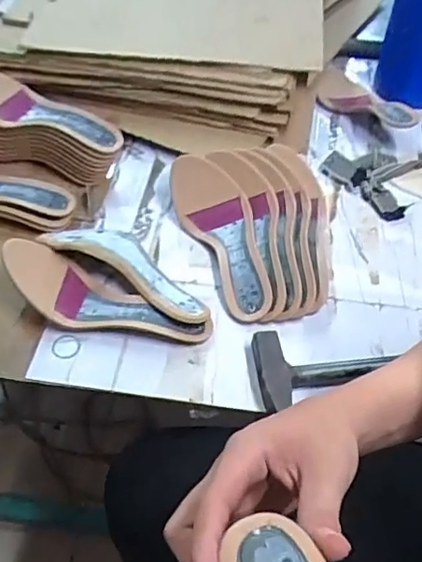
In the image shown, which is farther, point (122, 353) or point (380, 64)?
point (380, 64)

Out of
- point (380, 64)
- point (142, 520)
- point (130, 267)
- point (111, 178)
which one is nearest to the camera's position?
point (142, 520)

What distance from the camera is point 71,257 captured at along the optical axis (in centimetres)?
67.4

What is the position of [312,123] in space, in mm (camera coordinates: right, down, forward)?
(159, -246, 907)

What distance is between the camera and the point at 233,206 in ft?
2.386

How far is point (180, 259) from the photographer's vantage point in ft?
2.296

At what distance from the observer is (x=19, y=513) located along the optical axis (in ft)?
3.775

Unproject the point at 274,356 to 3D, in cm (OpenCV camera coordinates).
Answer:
(6.5, 7.7, 56.9)

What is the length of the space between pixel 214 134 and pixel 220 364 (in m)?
0.409

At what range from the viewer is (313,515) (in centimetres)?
28.9

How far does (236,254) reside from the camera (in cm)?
68.1

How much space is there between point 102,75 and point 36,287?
0.374 meters

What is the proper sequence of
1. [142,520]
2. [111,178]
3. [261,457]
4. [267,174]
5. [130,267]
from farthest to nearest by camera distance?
[111,178] → [267,174] → [130,267] → [142,520] → [261,457]

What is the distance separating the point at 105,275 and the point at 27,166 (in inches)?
10.43

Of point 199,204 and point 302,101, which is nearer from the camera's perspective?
point 199,204

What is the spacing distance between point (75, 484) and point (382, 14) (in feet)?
3.906

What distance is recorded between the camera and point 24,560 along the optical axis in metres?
1.129

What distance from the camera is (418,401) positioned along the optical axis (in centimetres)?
39.4

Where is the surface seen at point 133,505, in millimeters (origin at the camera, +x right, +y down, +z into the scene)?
(-84, 245, 593)

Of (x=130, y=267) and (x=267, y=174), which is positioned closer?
(x=130, y=267)

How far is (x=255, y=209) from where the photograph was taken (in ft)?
2.419

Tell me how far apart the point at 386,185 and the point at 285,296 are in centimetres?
27.8

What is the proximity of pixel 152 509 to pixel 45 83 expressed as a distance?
2.193 feet
